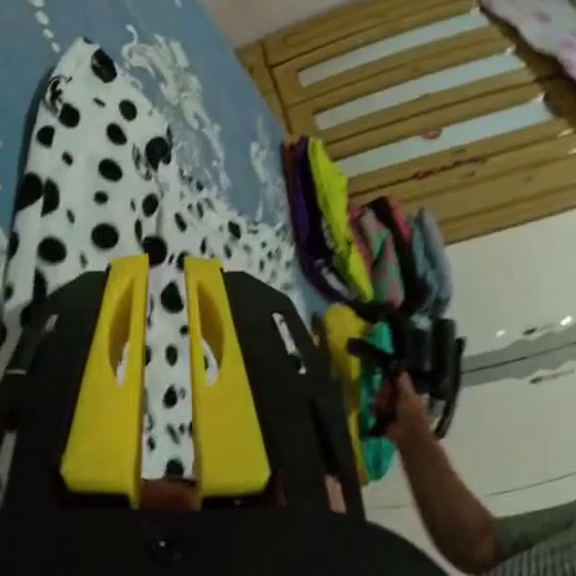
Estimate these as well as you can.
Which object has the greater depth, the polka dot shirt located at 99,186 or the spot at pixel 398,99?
The more distant is the spot at pixel 398,99.
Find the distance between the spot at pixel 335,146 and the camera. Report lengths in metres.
The spot at pixel 335,146 sits about 2.072 metres away.
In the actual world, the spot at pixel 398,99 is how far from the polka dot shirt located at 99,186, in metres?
approx 2.189 metres
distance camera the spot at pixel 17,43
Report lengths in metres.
Roughly 0.189 metres from the viewpoint.
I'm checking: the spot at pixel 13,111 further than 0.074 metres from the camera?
Yes
